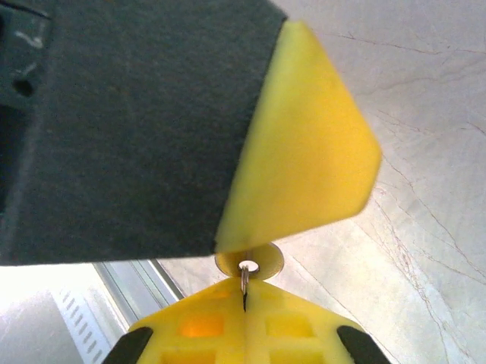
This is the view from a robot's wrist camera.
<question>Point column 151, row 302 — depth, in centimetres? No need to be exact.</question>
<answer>I'd estimate 27 cm.</answer>
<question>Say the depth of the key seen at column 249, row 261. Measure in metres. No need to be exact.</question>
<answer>Approximately 0.09 m.</answer>
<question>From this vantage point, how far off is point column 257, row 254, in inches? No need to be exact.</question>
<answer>I'd estimate 4 in.</answer>
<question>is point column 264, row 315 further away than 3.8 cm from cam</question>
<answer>yes</answer>
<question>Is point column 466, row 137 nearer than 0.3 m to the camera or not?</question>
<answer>yes</answer>
